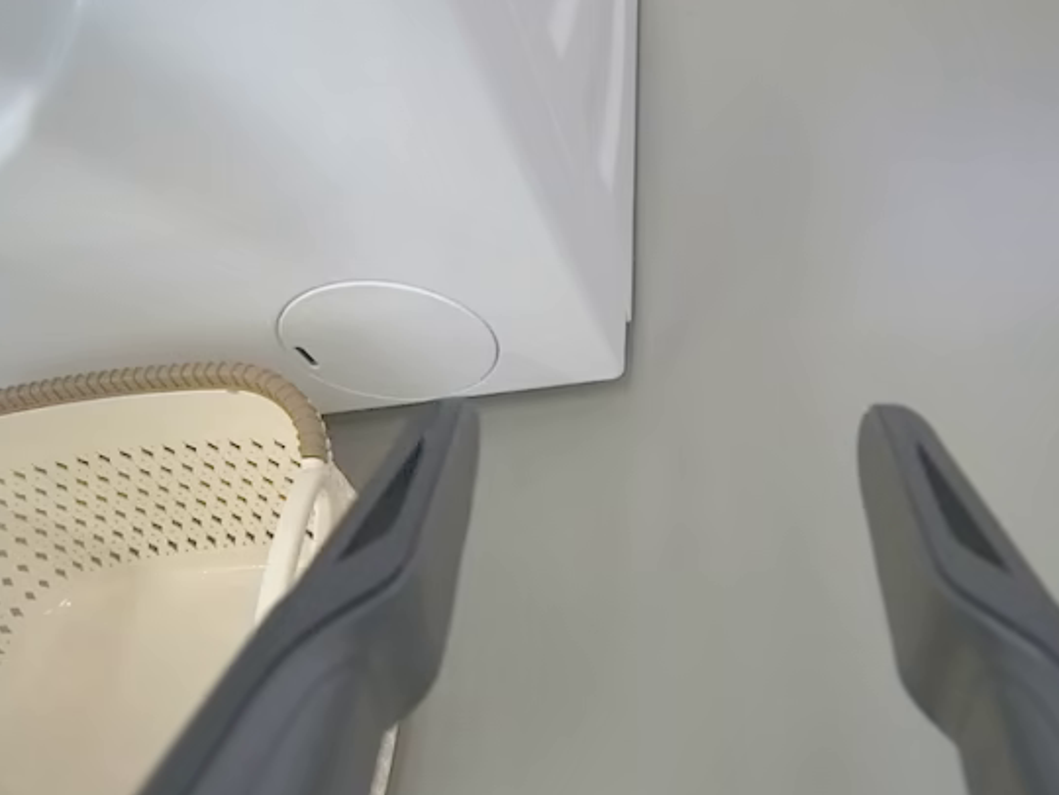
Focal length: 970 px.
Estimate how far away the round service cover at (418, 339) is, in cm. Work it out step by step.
Physical size ~ 10.6 cm
Edge pixels: (282, 351), (493, 333)
Size in the image = sqrt((493 - 282)**2 + (351 - 333)**2) = 212 px
Depth = focal length * physical size / size in the image = 970 * 10.6 / 212 = 48.5 cm
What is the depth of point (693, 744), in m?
0.41
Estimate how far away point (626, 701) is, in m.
0.42
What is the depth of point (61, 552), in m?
0.51
